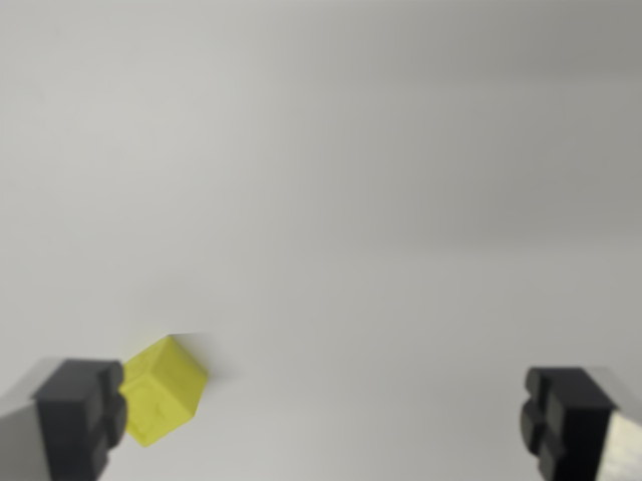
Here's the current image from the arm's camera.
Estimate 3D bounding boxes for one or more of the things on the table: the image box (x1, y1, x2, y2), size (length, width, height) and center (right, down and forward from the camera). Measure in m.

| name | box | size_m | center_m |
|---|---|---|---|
| yellow cube | [120, 336, 208, 447] | [0.058, 0.058, 0.051] | [-0.137, 0.122, 0.431] |

